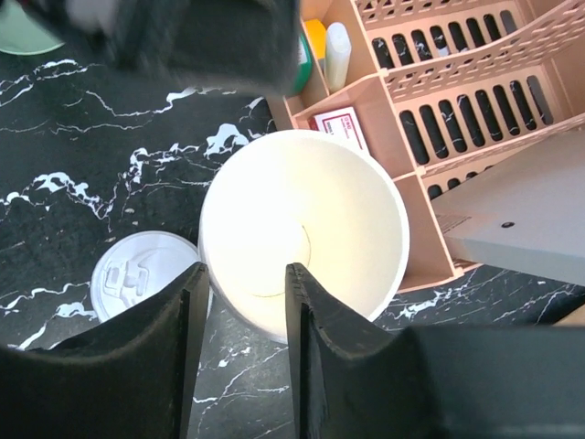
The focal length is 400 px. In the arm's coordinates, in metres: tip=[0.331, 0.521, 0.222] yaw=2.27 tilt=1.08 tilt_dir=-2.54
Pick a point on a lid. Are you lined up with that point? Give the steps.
Lid: pixel (146, 260)
Spot straight below the gripper: (235, 275)
Offset right in the image ~ -0.051 m
Offset up in the image ~ 0.020 m
Image right, in the arm's axes = (cos(yaw), sin(yaw)) = (cos(2.27), sin(2.27)) = (-0.644, 0.765)
Image up, in the arm's axes = (-sin(yaw), cos(yaw)) = (-0.765, -0.644)
Move = offset right * image right + offset up * image up = -0.051 * (-0.644, 0.765) + 0.020 * (-0.765, -0.644) = (0.018, -0.052) m
New position = tip + move = (0.331, 0.521) + (0.018, -0.052) = (0.349, 0.469) m
Distance to move = sqrt(0.018**2 + (-0.052)**2) = 0.055 m
Lined up (within 0.02 m)? 0.055 >= 0.02, so no
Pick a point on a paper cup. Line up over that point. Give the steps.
Paper cup: pixel (303, 206)
Spot straight below the gripper: (235, 275)
Offset right in the image ~ 0.034 m
Offset up in the image ~ 0.034 m
Image right, in the arm's axes = (cos(yaw), sin(yaw)) = (cos(2.27), sin(2.27)) = (-0.644, 0.765)
Image up, in the arm's axes = (-sin(yaw), cos(yaw)) = (-0.765, -0.644)
Move = offset right * image right + offset up * image up = 0.034 * (-0.644, 0.765) + 0.034 * (-0.765, -0.644) = (-0.048, 0.004) m
New position = tip + move = (0.331, 0.521) + (-0.048, 0.004) = (0.283, 0.525) m
Distance to move = sqrt((-0.048)**2 + 0.004**2) = 0.048 m
Lined up before the move (within 0.02 m)? 0.048 >= 0.02, so no
